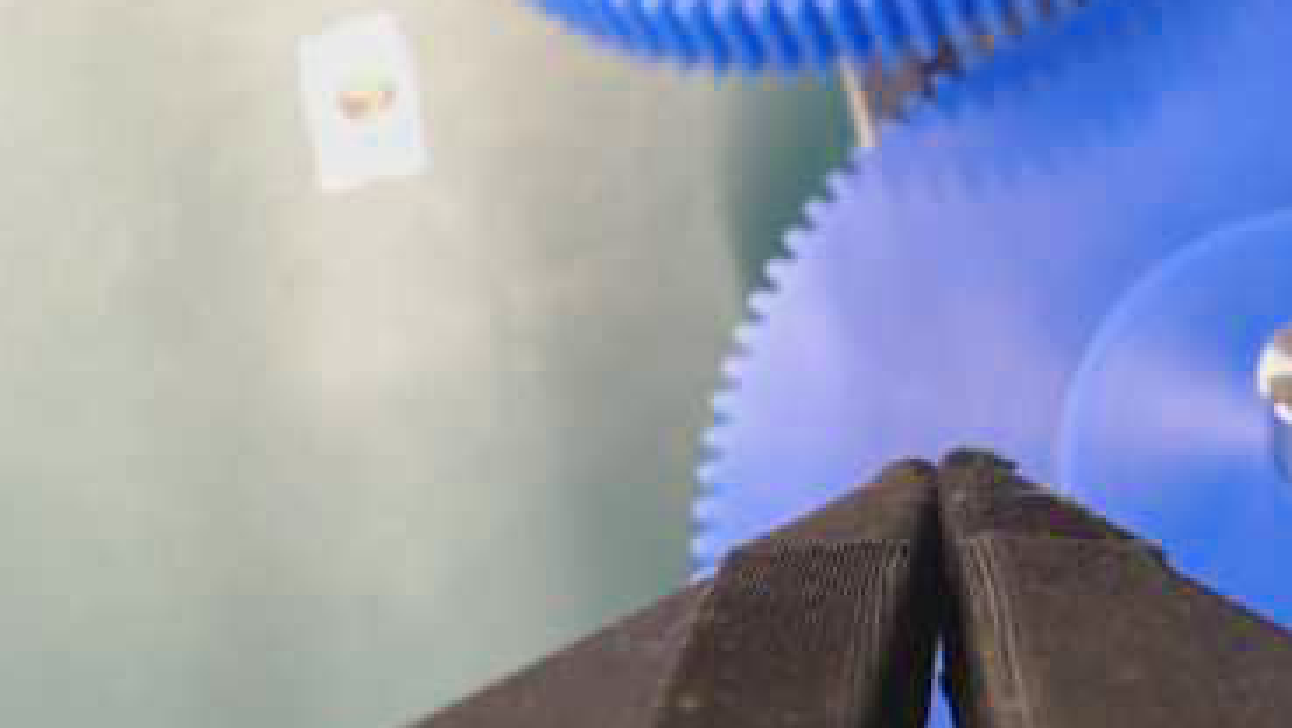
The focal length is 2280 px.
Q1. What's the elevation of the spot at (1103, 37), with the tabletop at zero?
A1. 5.3 cm

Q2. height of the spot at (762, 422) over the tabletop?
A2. 5.3 cm

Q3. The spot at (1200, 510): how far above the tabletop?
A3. 6.1 cm

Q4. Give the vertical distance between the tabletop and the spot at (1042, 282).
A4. 5.3 cm

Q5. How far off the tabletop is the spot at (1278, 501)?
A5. 6.2 cm

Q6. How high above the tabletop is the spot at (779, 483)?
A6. 5.3 cm

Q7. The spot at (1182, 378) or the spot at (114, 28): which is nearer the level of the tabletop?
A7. The spot at (114, 28)

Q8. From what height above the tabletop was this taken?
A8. 28.9 cm

